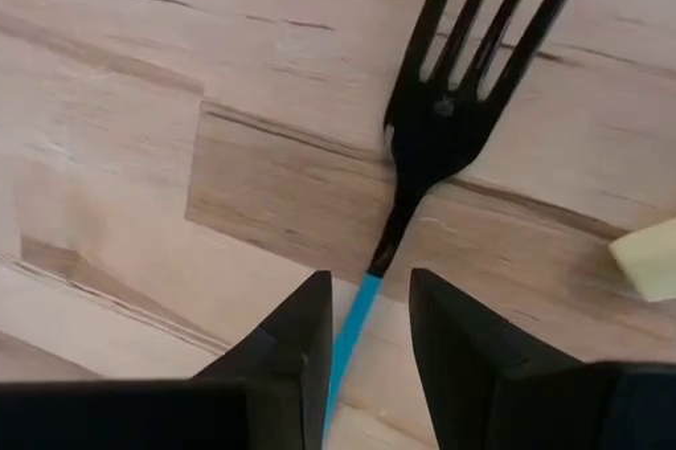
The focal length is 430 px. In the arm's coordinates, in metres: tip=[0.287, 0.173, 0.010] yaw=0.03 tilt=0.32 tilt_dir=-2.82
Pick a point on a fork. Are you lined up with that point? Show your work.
Fork: at (442, 118)
Going straight down, the gripper lands at: (381, 252)
Offset right in the picture ≈ 0.012 m
Offset up in the picture ≈ 0.040 m
Picture right, in the arm's axes = (cos(yaw), sin(yaw)) = (cos(0.03), sin(0.03)) = (1.000, 0.030)
Picture up, in the arm's axes = (-sin(yaw), cos(yaw)) = (-0.030, 1.000)
Move = offset right · picture right + offset up · picture up = 0.012 · (1.000, 0.030) + 0.040 · (-0.030, 1.000) = (0.011, 0.040) m
Target = tip + move = (0.287, 0.173) + (0.011, 0.040) = (0.298, 0.213) m
Length of the move = √(0.011² + 0.040²) = 0.041 m
Lined up (within 0.02 m)? 0.041 ≥ 0.02, so no
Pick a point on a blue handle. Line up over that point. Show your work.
Blue handle: at (356, 318)
Going straight down, the gripper lands at: (381, 252)
Offset right in the picture ≈ -0.007 m
Offset up in the picture ≈ -0.025 m
Picture right, in the arm's axes = (cos(yaw), sin(yaw)) = (cos(0.03), sin(0.03)) = (1.000, 0.030)
Picture up, in the arm's axes = (-sin(yaw), cos(yaw)) = (-0.030, 1.000)
Move = offset right · picture right + offset up · picture up = -0.007 · (1.000, 0.030) + (-0.025) · (-0.030, 1.000) = (-0.006, -0.025) m
Target = tip + move = (0.287, 0.173) + (-0.006, -0.025) = (0.281, 0.148) m
Length of the move = √((-0.006)² + (-0.025)²) = 0.026 m
Lined up to begin with (within 0.02 m)? 0.026 ≥ 0.02, so no
